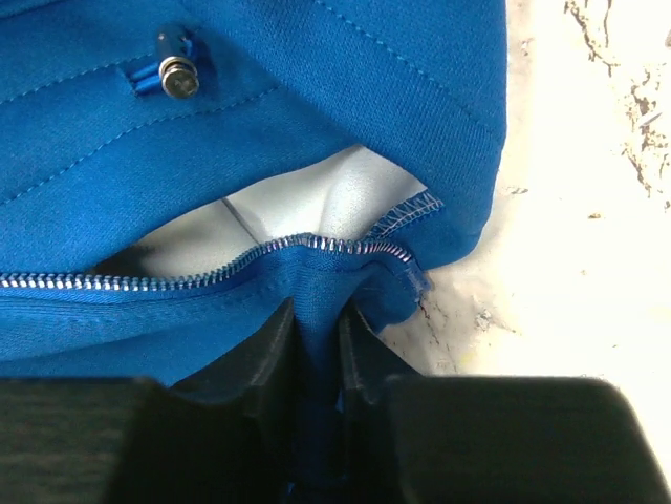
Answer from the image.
**Question:** Is the zipper teeth at pixel <11, 280> rightward of where the gripper currently is? (yes/no)
**Answer:** No

